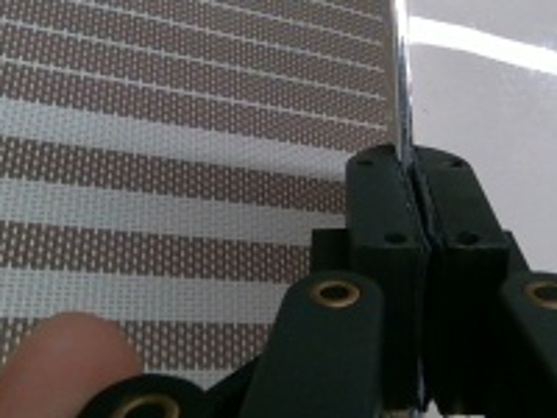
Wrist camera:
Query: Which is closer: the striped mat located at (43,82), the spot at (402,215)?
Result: the spot at (402,215)
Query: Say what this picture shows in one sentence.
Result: A black gripper is closed around a thin, shiny edge, with a striped woven mat on the left and a glossy pale surface on the right.
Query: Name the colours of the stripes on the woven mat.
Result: Brown and white
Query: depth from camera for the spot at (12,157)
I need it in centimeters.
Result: 16.0 centimetres
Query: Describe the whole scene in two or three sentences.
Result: A striped, woven-looking mat fills the left side of the view, and a smooth, pale, glossy surface with a bright reflection is on the right. Dark gripper jaws with brass-coloured rings at their joints meet around a thin shiny edge between the two. A fingertip is visible in the bottom left corner.
